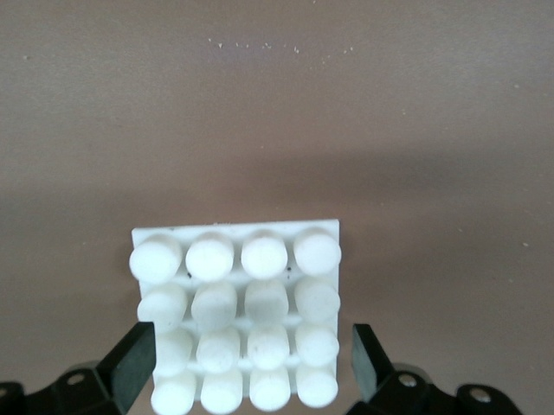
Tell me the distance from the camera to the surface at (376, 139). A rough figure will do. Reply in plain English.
It's about 201 mm away.
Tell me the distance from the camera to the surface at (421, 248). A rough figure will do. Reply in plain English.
It's about 220 mm away.
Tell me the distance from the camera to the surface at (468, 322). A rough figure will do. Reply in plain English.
It's about 236 mm away.
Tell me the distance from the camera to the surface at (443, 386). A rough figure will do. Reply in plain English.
It's about 248 mm away.
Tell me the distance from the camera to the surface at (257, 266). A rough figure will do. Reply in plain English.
It's about 194 mm away.
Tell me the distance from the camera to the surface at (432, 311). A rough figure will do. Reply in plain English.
It's about 232 mm away.
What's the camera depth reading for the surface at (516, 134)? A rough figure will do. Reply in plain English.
That's 206 mm.
